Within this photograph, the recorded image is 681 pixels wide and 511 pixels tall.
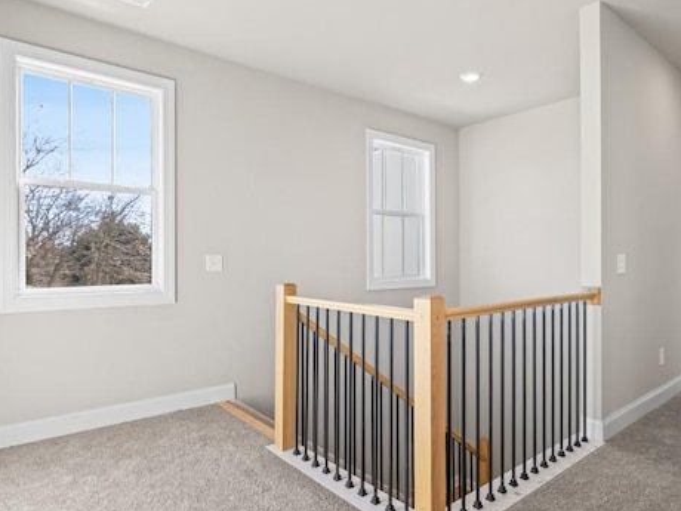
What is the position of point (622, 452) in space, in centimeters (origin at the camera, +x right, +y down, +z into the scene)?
(154, 107, 249)

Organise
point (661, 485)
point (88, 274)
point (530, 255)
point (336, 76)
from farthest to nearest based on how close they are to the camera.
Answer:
point (530, 255) > point (336, 76) > point (88, 274) > point (661, 485)

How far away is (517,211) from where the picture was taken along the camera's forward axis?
4.84 m

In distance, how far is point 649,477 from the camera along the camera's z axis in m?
2.20

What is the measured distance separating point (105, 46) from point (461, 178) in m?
3.73

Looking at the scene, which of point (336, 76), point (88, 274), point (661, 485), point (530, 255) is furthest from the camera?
point (530, 255)

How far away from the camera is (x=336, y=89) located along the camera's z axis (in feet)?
13.6

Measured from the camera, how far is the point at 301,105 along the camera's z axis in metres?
3.97

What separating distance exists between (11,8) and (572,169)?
14.6 feet

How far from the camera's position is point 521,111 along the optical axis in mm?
4777

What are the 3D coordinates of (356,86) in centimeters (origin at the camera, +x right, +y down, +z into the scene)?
(14, -147, 410)

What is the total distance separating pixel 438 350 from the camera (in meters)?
1.73

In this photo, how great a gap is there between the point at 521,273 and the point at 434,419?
3.46 m

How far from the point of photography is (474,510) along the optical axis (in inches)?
75.7

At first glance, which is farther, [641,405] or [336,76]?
[336,76]

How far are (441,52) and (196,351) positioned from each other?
9.19 ft

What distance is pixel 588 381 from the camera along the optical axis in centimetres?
272

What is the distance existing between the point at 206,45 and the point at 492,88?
7.91 ft

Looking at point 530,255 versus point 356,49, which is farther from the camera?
point 530,255

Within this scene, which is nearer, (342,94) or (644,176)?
(644,176)

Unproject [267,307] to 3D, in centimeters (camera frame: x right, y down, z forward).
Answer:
(-58, 41, 369)

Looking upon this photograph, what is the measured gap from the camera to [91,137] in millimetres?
3022

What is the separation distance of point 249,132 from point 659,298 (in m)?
3.28
